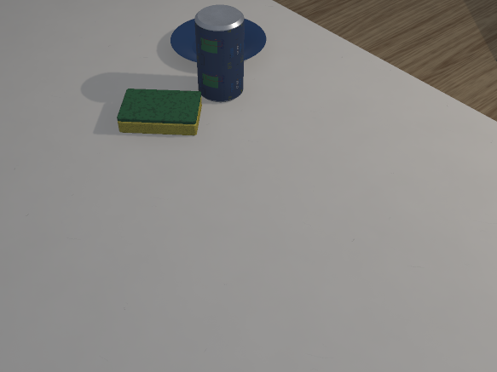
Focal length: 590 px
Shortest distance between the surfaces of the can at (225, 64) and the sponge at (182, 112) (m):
0.013 metres
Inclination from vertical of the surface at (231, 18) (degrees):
90°
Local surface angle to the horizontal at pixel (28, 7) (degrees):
0°
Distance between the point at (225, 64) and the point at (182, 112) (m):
0.088 metres
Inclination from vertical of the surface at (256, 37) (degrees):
68°
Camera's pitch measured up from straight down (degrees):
45°
